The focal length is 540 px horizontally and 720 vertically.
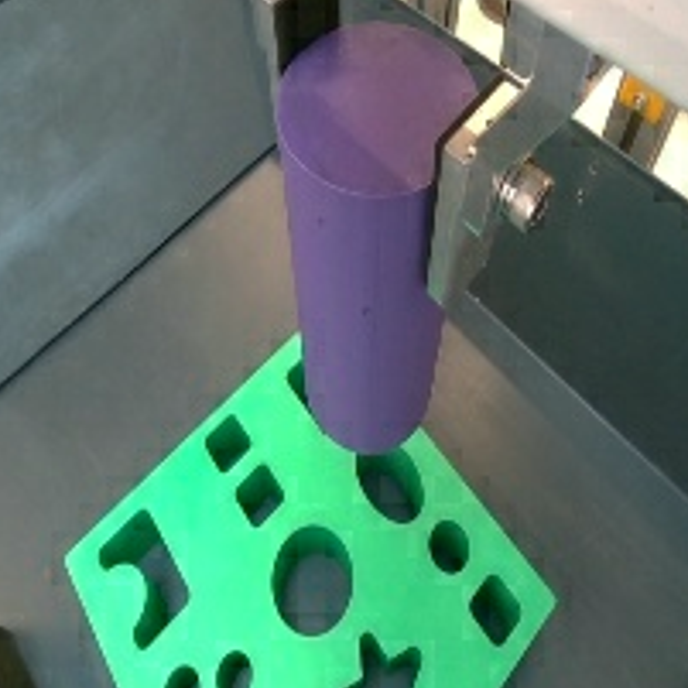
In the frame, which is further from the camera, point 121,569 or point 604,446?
point 604,446

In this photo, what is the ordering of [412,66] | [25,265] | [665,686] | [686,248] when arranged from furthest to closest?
[25,265] → [665,686] → [686,248] → [412,66]

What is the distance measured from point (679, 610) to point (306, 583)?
27.0cm

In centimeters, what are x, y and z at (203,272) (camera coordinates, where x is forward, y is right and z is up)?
(51.8, -13.7, 5.3)

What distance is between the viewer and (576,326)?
434 mm

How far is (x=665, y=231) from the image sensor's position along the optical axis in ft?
1.16

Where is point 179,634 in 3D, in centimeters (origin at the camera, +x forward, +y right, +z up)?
(34.1, -10.4, -13.7)

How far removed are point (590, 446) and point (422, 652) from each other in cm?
20.2

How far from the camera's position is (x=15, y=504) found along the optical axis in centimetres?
42.7

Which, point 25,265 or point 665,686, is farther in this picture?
point 25,265

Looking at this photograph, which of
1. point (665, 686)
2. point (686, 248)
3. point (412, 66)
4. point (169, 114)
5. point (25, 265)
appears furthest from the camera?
point (169, 114)

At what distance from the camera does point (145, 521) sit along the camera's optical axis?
0.39 meters

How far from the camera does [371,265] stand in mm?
132

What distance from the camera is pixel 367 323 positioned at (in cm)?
14.6

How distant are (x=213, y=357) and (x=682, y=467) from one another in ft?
1.28

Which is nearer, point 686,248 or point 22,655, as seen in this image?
point 686,248

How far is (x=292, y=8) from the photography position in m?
0.13

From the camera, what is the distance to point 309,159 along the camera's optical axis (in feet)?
0.40

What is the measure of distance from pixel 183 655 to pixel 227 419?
0.12m

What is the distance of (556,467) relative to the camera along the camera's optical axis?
0.43 m

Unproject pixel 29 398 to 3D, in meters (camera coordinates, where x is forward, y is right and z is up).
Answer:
(0.465, -0.275, -0.036)

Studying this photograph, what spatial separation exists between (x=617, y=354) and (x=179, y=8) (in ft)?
1.55

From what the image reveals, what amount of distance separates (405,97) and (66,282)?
44.9cm
